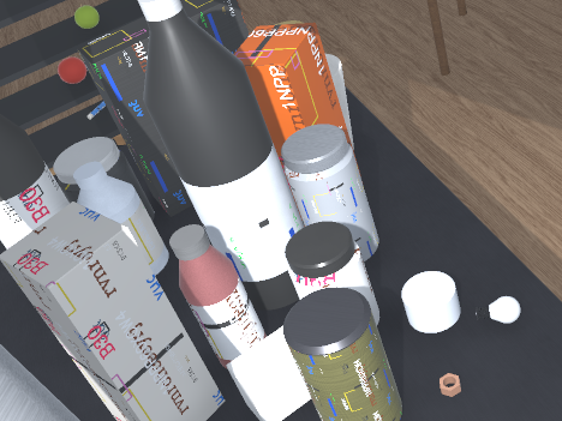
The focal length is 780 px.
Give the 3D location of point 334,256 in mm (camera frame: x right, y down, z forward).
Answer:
(44, 37, 639)

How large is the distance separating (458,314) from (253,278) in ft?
0.638

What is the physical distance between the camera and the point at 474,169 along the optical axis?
6.301 feet

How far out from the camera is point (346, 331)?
1.784 ft

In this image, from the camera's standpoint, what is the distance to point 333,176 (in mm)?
707

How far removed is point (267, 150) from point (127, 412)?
246mm

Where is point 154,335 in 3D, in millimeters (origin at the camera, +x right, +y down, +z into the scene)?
(-98, 97, 617)

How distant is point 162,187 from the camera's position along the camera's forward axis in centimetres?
92.0

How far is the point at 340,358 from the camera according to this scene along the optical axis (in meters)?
0.542

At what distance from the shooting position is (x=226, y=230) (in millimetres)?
709

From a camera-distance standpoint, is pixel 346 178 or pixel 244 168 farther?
pixel 346 178

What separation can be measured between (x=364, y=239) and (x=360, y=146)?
0.211 meters

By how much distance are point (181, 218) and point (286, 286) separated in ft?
0.749

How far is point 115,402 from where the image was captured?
2.138 feet

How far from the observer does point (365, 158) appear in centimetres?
91.9

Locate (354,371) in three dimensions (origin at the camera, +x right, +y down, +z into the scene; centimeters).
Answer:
(5.2, 11.5, 55.3)

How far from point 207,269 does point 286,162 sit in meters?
0.129

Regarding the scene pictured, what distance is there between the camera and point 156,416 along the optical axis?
2.103ft
